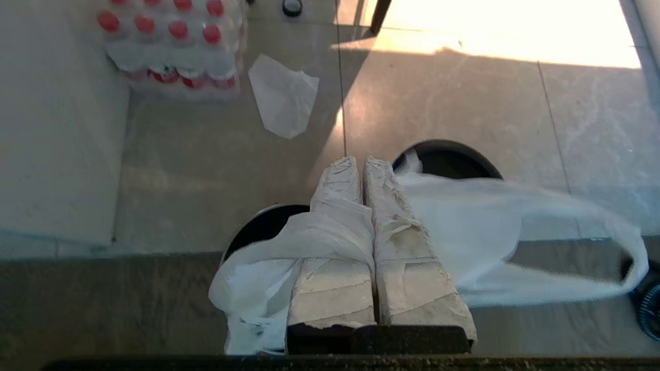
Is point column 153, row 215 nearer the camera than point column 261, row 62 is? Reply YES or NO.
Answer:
YES.
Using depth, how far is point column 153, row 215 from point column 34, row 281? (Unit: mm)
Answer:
252 millimeters.
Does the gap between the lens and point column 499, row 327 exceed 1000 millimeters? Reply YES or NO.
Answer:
NO.
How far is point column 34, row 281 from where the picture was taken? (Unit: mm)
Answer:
671 millimeters.
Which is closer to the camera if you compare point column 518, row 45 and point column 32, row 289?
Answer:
Point column 32, row 289.
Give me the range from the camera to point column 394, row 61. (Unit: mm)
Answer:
944 millimeters.
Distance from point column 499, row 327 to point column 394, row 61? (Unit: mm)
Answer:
742 millimeters.
